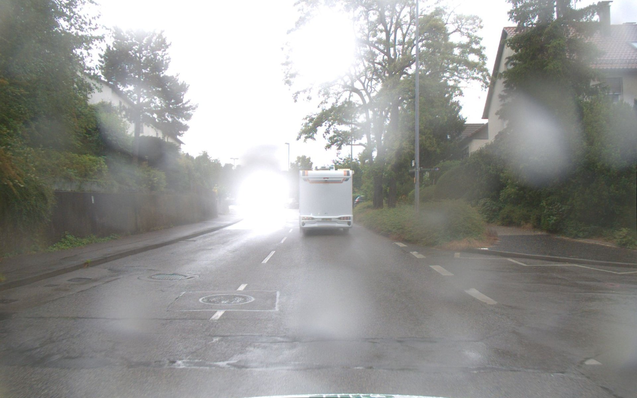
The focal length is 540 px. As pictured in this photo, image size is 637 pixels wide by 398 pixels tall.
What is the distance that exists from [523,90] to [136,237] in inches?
692

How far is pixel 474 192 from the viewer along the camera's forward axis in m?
27.8

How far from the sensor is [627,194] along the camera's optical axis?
17.7 meters

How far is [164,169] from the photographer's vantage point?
1130 inches

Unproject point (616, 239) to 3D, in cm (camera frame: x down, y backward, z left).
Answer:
(131, -1696, -927)

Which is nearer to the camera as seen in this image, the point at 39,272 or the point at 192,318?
the point at 192,318

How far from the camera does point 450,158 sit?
46.1 m

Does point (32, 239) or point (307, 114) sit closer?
point (32, 239)

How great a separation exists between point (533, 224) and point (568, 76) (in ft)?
18.2

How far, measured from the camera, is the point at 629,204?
1719cm

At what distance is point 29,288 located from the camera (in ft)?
30.2

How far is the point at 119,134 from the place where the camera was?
21.6m

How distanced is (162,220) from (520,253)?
1637cm

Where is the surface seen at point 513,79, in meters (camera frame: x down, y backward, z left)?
(-4.57, -22.02, -7.79)

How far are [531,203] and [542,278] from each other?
13924mm

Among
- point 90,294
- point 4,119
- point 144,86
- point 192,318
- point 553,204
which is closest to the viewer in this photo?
point 192,318

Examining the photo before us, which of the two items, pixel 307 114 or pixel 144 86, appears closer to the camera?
pixel 144 86

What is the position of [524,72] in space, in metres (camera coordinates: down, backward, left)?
(-4.48, -20.46, -7.65)

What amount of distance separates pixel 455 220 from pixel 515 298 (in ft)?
28.4

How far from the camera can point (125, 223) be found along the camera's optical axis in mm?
19928

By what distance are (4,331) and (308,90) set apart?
28.9 meters

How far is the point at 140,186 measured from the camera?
82.3ft

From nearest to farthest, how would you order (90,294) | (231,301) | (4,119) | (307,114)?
(231,301), (90,294), (4,119), (307,114)
